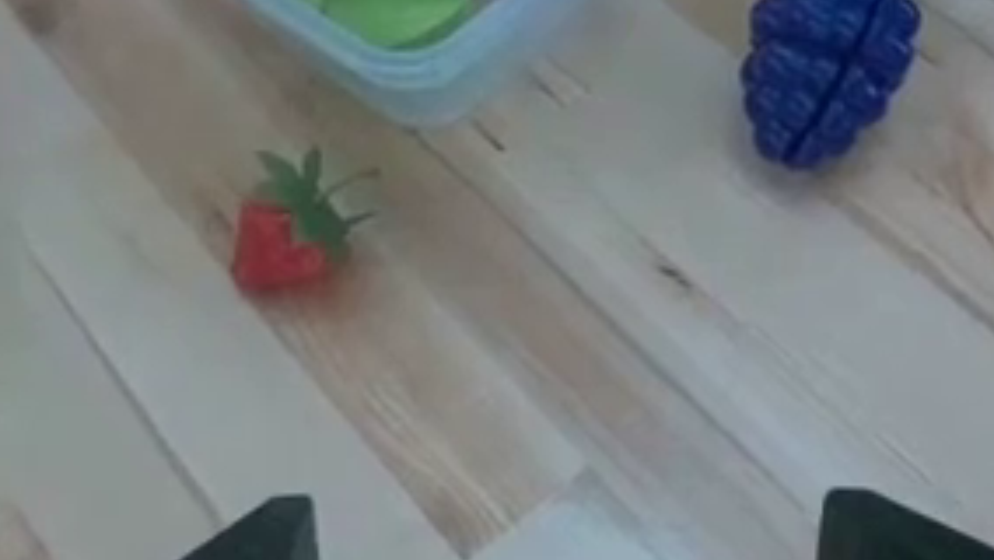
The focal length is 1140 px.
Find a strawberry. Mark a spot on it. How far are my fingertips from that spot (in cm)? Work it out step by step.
Where the fingertips would meet: pixel (574, 531), depth ~ 10.9 cm
Strawberry: pixel (292, 232), depth ~ 32.8 cm
Forward = object depth - fingertip depth = 32.8 - 10.9 = 21.9 cm
Right of the fingertips ~ -6.0 cm
Down from the fingertips ~ -4.9 cm
Distance = sqrt(forward**2 + right**2 + down**2) = sqrt(21.9**2 + (-6.0)**2 + (-4.9)**2) = 23.2 cm
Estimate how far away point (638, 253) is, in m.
0.343
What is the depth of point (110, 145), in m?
0.383
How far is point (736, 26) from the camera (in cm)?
38.2
